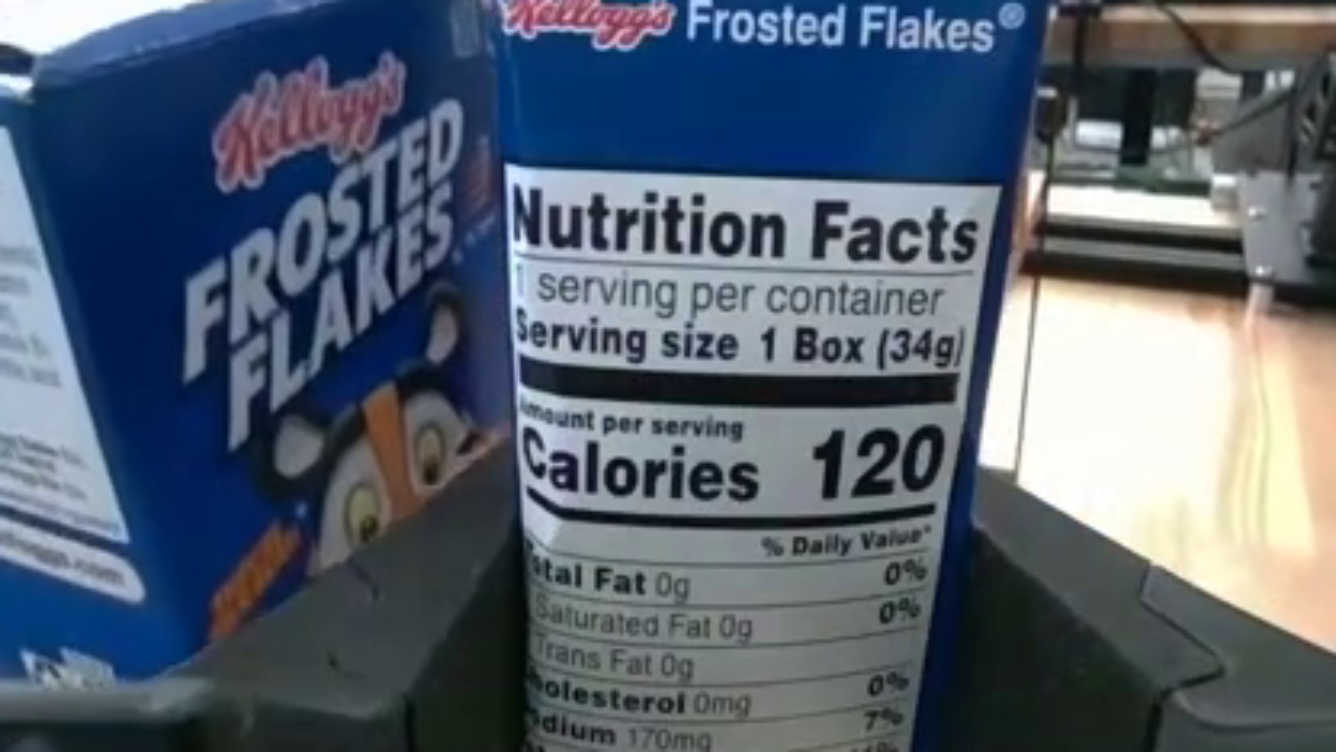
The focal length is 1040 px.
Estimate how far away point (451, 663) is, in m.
0.066
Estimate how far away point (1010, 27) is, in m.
0.068
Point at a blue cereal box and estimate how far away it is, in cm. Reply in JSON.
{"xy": [740, 326], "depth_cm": 7.3}
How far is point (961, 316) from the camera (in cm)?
7.4
